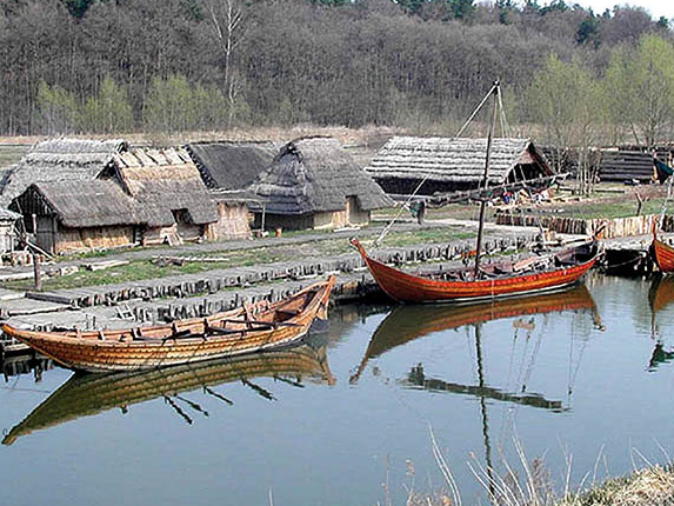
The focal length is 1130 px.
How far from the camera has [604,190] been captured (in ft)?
188

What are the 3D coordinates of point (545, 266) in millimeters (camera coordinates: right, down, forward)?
(6410, 417, 34723)

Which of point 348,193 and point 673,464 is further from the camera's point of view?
point 348,193

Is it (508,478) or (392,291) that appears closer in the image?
(508,478)

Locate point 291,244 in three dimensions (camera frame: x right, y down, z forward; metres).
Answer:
(-1.52, -0.29, 37.43)

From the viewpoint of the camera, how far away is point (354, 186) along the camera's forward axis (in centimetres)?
4231

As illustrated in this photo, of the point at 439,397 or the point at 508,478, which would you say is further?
the point at 439,397

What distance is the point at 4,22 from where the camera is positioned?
74.4 meters

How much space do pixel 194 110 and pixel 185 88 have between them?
1.29 meters

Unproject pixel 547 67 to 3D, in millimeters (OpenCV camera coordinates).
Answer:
(12860, -11315, 68978)

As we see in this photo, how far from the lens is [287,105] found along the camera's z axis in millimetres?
76500

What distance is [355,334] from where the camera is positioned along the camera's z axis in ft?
92.3

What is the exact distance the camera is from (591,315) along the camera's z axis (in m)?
31.3

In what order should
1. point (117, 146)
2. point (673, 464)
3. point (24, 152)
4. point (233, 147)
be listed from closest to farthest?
point (673, 464) → point (117, 146) → point (233, 147) → point (24, 152)

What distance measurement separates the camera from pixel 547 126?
2366 inches

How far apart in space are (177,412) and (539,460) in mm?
9337

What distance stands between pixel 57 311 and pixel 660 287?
19433mm

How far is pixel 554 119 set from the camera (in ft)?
189

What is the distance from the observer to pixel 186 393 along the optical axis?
73.2ft

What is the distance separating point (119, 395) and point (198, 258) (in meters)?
11.8

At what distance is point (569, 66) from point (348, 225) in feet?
98.6

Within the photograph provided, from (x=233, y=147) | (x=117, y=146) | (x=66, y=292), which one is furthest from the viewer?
(x=233, y=147)

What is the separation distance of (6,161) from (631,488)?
45679 millimetres
